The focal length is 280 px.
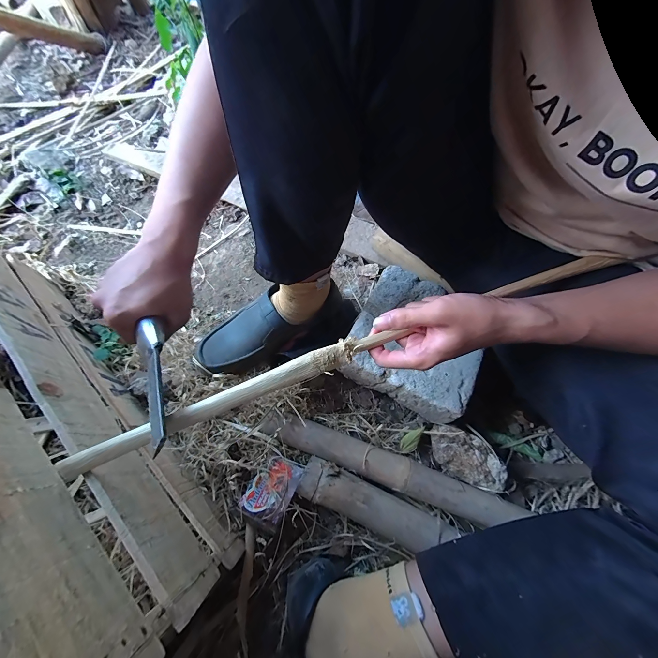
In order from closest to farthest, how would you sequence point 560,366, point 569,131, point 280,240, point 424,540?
point 569,131
point 280,240
point 560,366
point 424,540

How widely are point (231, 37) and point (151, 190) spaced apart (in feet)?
2.279

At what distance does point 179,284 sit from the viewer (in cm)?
30.7

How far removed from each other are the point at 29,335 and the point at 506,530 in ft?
1.955

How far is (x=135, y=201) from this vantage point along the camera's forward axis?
683 mm

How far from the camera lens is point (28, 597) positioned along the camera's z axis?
140 millimetres

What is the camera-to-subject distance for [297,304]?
0.423 metres

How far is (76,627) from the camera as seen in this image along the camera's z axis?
0.483 ft

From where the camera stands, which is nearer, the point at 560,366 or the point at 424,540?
the point at 560,366

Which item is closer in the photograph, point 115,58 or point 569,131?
point 569,131

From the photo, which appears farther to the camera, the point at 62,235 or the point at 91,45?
the point at 91,45

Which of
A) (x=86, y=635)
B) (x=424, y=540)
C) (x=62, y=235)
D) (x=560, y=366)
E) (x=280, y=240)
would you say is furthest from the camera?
(x=62, y=235)

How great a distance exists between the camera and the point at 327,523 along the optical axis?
431mm

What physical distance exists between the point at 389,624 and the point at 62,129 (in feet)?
3.906

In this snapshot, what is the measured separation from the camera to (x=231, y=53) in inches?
6.04

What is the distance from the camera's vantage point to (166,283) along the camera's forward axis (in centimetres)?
29.6

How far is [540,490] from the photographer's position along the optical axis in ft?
1.448

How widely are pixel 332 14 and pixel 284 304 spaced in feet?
1.084

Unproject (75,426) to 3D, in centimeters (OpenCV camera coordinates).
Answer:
(-24.6, 9.4, 27.1)

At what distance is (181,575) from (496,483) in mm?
399

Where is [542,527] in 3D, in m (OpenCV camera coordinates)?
(0.236, 0.220, 0.312)

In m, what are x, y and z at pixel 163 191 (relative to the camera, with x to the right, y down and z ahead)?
(-0.173, -0.143, 0.292)

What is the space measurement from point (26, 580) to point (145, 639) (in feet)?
0.265
